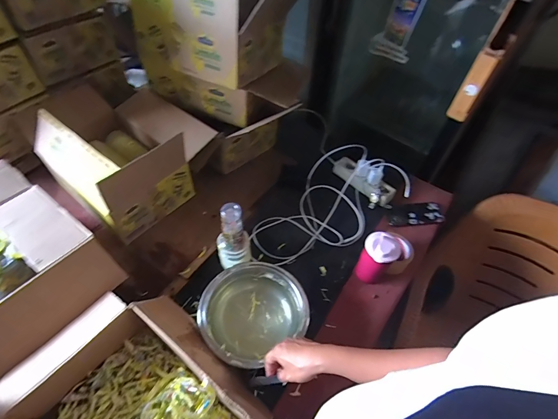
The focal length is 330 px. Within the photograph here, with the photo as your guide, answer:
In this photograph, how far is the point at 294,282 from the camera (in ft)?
2.467

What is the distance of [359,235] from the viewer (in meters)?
0.890

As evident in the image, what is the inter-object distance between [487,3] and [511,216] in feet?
2.016

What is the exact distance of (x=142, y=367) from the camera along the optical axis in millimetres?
666

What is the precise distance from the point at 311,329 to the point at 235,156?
52.3cm

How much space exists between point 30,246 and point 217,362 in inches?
18.28

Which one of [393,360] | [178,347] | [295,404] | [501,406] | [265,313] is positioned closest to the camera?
[501,406]

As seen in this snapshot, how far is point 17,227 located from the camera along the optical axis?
2.377ft

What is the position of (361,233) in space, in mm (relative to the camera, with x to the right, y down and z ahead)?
(221, 66, 893)

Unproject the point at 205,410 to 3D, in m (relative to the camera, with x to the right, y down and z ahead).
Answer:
(-0.128, 0.352, 0.580)

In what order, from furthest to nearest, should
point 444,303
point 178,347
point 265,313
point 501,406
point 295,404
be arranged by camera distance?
point 444,303
point 265,313
point 295,404
point 178,347
point 501,406

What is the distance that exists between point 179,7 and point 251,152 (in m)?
0.401

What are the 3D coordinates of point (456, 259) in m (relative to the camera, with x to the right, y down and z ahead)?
(0.612, 0.174, 1.143)

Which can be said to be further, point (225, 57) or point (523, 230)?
point (523, 230)

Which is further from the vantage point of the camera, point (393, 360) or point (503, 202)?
point (503, 202)

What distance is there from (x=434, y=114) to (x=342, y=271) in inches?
26.32

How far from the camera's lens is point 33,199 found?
2.523 feet

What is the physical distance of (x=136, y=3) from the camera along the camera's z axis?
2.693ft

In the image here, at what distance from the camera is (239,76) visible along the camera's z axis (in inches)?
32.34

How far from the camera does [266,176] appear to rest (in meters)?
1.043

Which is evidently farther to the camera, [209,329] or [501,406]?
[209,329]

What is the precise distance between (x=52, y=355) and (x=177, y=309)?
22.9cm

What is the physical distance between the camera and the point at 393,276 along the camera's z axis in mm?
850
